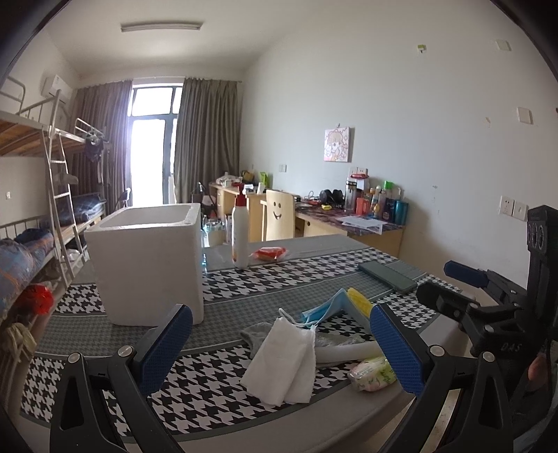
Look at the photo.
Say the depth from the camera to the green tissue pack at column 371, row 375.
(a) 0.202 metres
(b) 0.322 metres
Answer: a
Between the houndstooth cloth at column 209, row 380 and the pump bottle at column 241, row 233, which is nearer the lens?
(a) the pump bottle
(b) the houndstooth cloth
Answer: b
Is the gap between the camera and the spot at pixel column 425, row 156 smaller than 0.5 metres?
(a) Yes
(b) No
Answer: b
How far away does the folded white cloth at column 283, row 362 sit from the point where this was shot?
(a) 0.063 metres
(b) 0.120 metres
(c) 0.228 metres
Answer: c
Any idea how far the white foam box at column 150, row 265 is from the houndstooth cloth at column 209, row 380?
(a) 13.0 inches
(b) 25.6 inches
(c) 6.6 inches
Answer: c
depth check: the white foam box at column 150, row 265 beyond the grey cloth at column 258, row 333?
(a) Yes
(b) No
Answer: b
